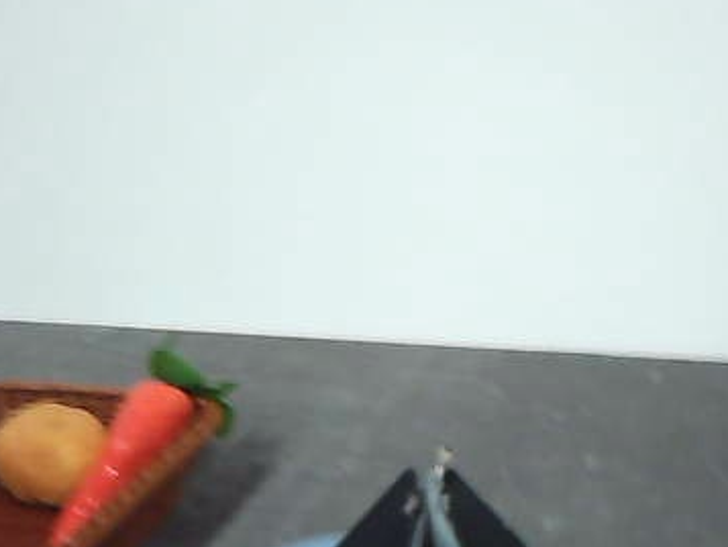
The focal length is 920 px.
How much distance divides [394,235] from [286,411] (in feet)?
0.623

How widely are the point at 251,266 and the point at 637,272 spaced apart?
35.3 centimetres

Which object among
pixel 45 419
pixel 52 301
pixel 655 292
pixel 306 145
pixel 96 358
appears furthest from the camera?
pixel 52 301

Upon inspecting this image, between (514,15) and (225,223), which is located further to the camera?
(225,223)

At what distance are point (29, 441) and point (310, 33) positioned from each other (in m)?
0.399

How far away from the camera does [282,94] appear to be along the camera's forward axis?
80.6 centimetres

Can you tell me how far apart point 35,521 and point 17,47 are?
1.550 feet

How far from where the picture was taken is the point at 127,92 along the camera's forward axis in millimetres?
851

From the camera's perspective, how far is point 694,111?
27.67 inches

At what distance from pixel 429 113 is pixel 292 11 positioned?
140 millimetres

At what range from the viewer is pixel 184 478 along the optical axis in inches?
23.34

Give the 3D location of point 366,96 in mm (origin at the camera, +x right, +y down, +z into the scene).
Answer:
(2, -149, 783)

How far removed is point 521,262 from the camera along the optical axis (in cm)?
78.9

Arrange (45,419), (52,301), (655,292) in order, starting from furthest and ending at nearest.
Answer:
(52,301)
(655,292)
(45,419)

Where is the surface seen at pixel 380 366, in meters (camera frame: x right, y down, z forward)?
(0.014, 0.082, 0.803)

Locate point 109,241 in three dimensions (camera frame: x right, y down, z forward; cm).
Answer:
(-24.5, -3.0, 91.2)

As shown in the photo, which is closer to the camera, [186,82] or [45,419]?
[45,419]

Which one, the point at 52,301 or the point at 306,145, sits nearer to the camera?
the point at 306,145

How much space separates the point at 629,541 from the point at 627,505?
41 mm

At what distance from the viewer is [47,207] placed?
3.013ft

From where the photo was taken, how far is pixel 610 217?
0.751 m

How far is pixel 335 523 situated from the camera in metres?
0.571

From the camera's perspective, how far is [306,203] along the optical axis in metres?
0.834
